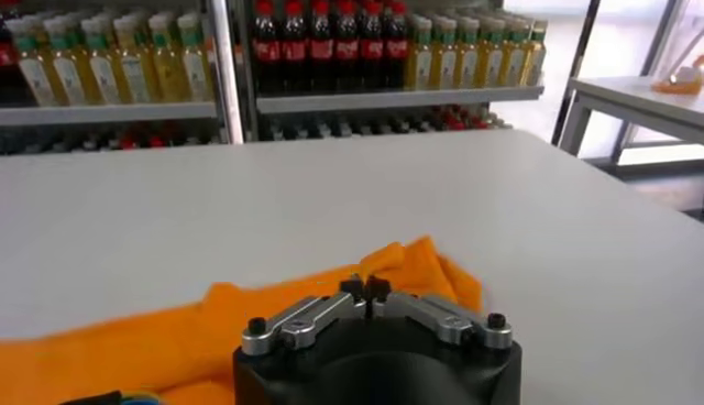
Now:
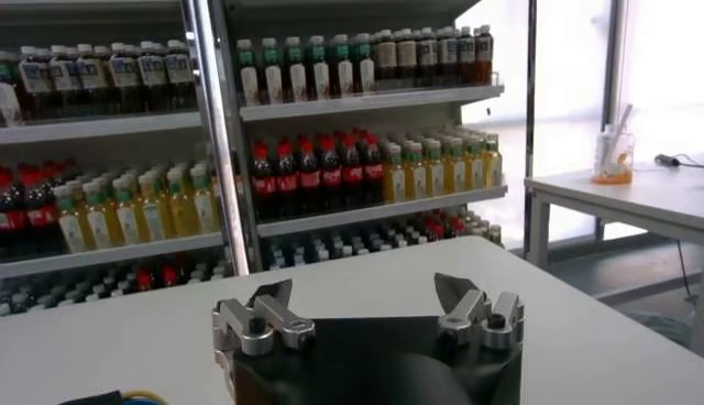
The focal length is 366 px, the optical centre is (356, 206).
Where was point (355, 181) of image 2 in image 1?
[374, 58]
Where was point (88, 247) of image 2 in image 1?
[59, 101]
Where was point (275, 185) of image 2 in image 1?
[280, 52]
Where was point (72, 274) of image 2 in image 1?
[48, 133]
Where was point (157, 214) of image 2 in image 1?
[139, 70]
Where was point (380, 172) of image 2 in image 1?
[403, 51]
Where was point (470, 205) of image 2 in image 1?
[493, 106]
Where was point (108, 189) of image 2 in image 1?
[77, 33]
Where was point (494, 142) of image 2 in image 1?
[541, 31]
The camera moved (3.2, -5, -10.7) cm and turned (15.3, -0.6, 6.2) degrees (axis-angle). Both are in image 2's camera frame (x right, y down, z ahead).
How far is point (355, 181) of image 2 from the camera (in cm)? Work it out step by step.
Same point in image 1: (374, 58)
Lens distortion: small
With the camera's turn undone = (374, 58) rotated by (-15.3, 0.6, -6.2) degrees = (367, 162)
Parallax in y = 162 - 181 = -19 px
Pixels from centre = 162 - 206 = -44 px
Depth = (focal length * move down - pixels from centre * move ahead) / parallax = (366 * (-5) - (-44) * (-10.7)) / (-19) = (-1830 - 470.8) / (-19) = -2300.8 / (-19) = 121.1 cm
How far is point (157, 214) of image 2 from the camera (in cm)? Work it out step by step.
Same point in image 1: (139, 70)
Lens distortion: small
With the camera's turn undone = (139, 70) rotated by (-15.3, 0.6, -6.2) degrees = (148, 196)
Parallax in y = 196 - 214 = -18 px
Pixels from centre = 196 - 206 = -10 px
Depth = (focal length * move down - pixels from centre * move ahead) / parallax = (366 * (-5) - (-10) * (-10.7)) / (-18) = (-1830 - 107) / (-18) = -1937 / (-18) = 107.6 cm
